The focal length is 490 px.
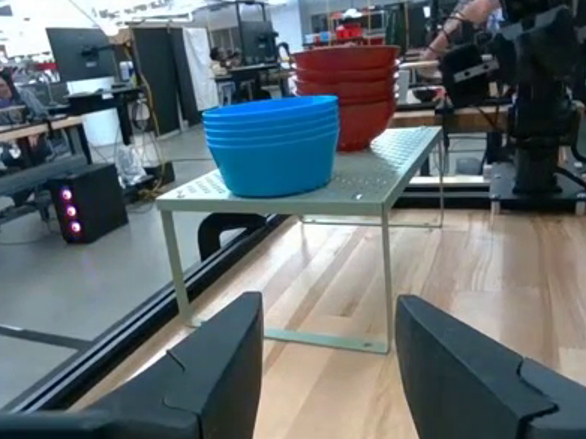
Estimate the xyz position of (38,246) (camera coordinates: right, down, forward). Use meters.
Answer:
(-1.882, 0.200, 3.565)

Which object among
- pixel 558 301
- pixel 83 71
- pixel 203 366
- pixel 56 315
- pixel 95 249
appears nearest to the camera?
pixel 203 366

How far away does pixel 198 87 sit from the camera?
15.401 ft

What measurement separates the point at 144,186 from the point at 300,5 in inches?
86.81

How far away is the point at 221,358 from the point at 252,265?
0.573 meters

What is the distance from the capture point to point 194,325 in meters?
0.507

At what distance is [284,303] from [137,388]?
1.544 ft

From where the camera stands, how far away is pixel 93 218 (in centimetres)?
355.5

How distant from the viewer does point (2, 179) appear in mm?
3241

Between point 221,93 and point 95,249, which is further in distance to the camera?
point 221,93

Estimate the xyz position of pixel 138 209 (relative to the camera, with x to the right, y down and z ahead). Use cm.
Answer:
(-134.4, -8.9, 423.2)

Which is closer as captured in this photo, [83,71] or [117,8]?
[83,71]

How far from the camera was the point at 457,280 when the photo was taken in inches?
20.65

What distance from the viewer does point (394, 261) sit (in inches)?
23.35

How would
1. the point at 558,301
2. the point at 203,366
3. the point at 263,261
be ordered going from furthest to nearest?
1. the point at 263,261
2. the point at 558,301
3. the point at 203,366

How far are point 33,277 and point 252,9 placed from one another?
3.102 meters

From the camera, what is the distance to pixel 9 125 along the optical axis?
131.76 inches

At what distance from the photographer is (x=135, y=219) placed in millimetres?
3899

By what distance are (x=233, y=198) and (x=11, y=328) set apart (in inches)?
94.10

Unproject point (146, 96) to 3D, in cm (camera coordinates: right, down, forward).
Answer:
(-134.5, -112.2, 447.3)

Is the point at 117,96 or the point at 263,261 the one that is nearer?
the point at 263,261

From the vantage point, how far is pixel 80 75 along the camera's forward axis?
398.9cm

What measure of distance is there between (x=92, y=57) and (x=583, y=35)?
427.8cm
